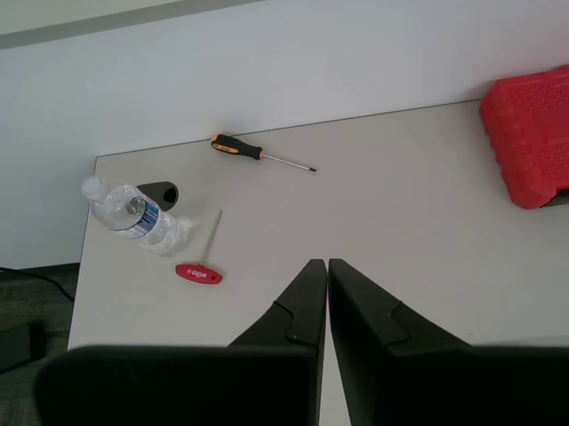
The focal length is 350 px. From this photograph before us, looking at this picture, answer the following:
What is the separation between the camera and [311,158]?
0.612 m

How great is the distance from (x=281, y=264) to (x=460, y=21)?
42.2 centimetres

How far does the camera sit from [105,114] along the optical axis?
543mm

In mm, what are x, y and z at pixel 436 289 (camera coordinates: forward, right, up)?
(500, 207, -110)

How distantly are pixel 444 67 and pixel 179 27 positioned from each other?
1.282ft

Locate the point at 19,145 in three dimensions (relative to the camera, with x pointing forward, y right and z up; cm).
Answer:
(58.0, -46.3, 11.5)

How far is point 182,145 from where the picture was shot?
0.655m

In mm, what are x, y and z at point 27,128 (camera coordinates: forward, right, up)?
(543, -421, 136)

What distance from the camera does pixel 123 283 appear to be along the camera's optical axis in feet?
1.849

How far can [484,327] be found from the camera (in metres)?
0.473

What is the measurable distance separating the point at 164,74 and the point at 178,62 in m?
0.033

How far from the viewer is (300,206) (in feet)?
1.898

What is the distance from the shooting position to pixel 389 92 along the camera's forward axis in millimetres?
578

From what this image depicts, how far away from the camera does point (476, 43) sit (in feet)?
1.619

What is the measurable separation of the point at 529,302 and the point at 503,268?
0.054m

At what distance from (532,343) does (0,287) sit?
1.893m

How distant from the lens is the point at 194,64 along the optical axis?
1.552 ft

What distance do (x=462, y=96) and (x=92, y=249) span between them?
698mm
